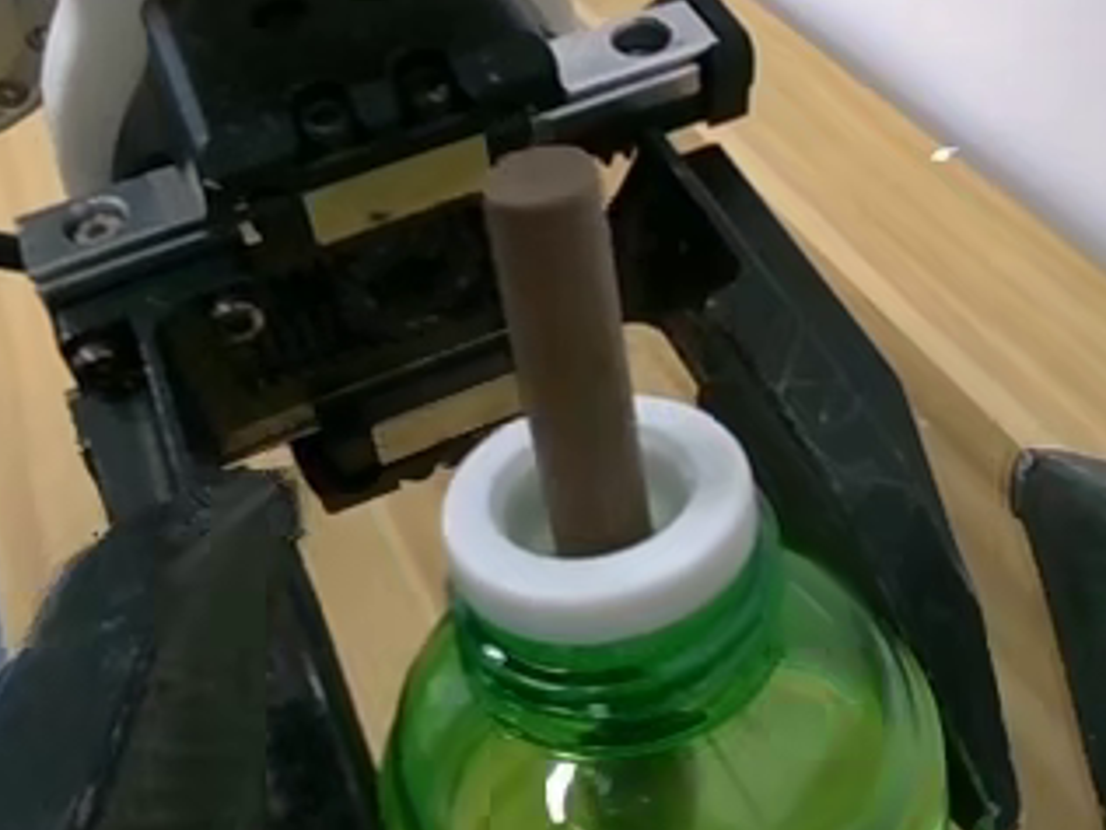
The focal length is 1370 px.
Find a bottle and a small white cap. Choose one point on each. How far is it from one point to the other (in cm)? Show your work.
Bottle: pixel (666, 803), depth ≈ 9.4 cm
Small white cap: pixel (628, 593), depth ≈ 8.6 cm
Difference in the image plane ≈ 1.6 cm
Depth difference = 9.4 − 8.6 = 0.8 cm
Distance = √(difference in the image plane² + depth difference²) = √(1.6² + 0.8²) = 1.8 cm
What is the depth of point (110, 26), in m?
0.141
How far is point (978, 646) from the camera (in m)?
0.116
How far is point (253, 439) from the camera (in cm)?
15.3
